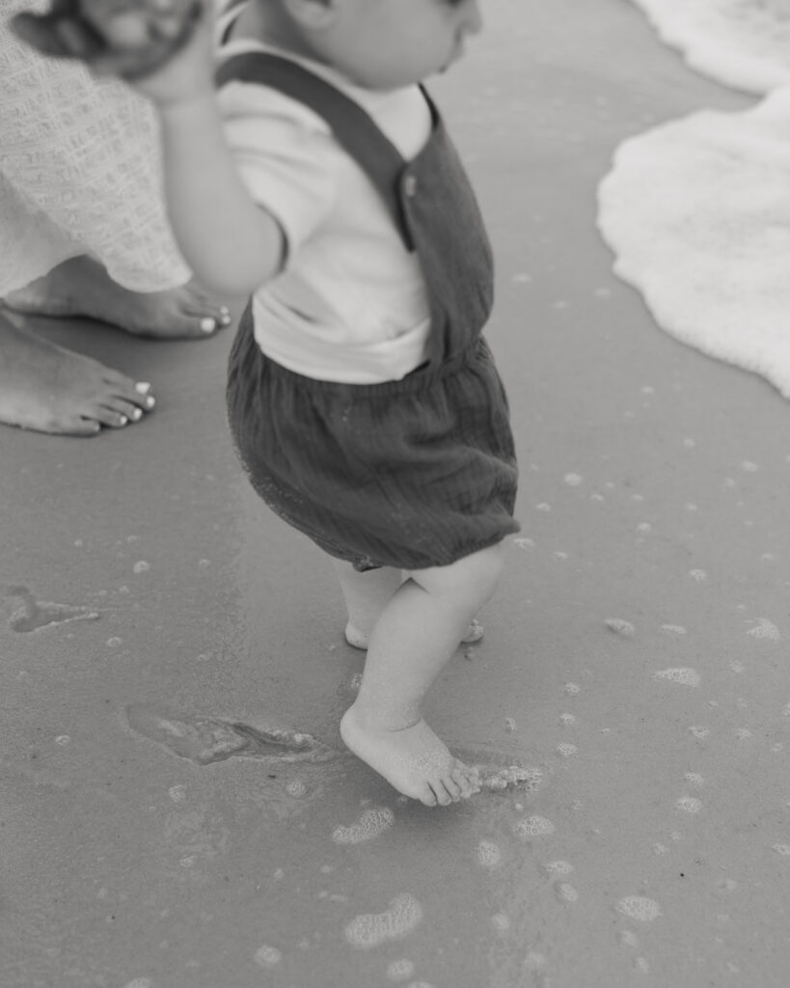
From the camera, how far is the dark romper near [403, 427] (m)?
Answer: Approximately 1.51 m
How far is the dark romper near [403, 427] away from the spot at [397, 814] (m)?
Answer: Approximately 0.39 m
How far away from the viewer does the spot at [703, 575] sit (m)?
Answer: Approximately 1.95 m
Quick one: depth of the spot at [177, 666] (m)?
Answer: Approximately 1.84 m
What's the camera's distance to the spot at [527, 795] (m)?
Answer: Approximately 1.71 m
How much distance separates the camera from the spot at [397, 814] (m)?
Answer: Approximately 1.70 m
